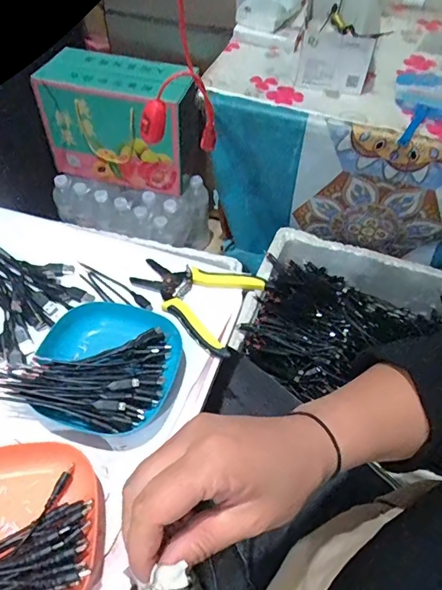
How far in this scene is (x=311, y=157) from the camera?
781 millimetres

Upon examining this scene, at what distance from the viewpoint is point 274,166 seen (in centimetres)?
82.8

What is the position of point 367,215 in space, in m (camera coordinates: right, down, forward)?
(0.281, -0.152, 0.855)

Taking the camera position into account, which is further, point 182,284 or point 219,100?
point 219,100

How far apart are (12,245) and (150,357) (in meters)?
0.247

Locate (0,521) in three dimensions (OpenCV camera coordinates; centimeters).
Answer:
(-18.4, 18.9, 37.1)

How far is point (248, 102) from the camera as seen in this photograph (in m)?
0.747

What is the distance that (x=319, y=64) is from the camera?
754 mm

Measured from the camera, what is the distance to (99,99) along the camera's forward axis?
2.994 ft

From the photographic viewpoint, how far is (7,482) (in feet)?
1.271

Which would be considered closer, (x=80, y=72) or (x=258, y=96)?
(x=258, y=96)

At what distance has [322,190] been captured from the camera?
0.838 meters

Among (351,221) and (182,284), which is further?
(351,221)

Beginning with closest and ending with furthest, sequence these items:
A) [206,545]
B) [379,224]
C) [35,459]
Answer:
1. [206,545]
2. [35,459]
3. [379,224]

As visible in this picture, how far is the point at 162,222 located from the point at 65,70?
37.7cm

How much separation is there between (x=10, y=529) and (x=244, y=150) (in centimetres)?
68.2

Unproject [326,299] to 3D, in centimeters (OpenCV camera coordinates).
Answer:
(18.2, 0.8, 76.9)

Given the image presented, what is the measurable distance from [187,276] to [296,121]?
36.6 cm

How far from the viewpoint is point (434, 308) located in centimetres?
86.1

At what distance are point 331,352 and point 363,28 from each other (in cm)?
61.0

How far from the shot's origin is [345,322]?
0.757 meters

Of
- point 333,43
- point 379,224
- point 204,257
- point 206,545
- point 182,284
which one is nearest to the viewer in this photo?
point 206,545

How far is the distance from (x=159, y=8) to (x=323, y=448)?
35.61 inches
